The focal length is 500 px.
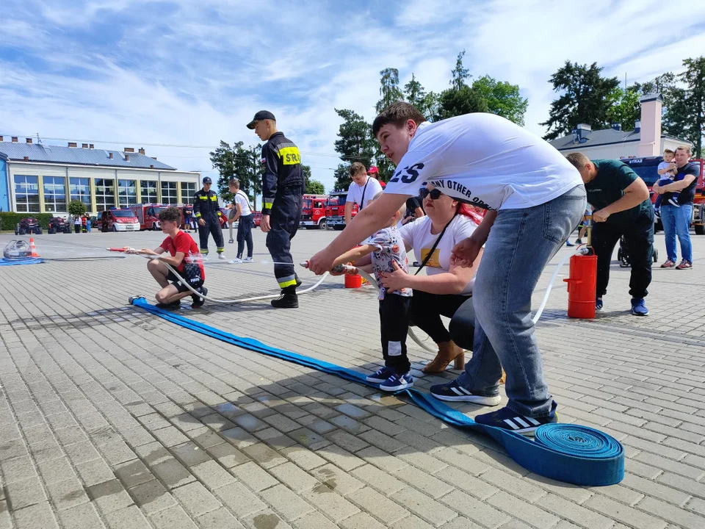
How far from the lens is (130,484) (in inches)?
86.8

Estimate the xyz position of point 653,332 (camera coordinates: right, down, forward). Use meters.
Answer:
(2.92, 0.66, 4.88)

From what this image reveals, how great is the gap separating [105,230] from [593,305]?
3997cm

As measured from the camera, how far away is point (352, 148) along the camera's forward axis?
53531mm

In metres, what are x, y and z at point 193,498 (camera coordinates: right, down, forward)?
(-0.66, 0.97, 2.09)

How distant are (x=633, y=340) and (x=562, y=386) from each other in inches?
64.2

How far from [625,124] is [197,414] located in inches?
2491

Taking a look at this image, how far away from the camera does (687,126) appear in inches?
2083

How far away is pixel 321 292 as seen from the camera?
7.70 m

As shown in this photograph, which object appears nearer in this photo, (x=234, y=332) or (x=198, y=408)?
(x=198, y=408)

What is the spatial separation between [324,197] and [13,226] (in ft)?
110

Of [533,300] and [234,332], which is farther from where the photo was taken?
[533,300]

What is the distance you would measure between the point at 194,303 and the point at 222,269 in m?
4.66

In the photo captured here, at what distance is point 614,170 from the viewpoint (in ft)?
16.4

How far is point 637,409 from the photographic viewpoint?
3.00 meters

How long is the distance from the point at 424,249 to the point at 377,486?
1.92 metres

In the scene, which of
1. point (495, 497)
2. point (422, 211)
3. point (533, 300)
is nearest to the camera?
point (495, 497)

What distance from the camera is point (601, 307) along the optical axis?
5.95m

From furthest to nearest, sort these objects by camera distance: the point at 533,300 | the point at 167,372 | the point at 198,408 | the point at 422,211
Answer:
1. the point at 422,211
2. the point at 533,300
3. the point at 167,372
4. the point at 198,408

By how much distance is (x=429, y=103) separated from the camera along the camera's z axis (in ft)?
162

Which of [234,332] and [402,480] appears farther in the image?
[234,332]

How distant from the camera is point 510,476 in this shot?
225 centimetres

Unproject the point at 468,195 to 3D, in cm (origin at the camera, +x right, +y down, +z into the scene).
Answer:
(58, -34, 250)
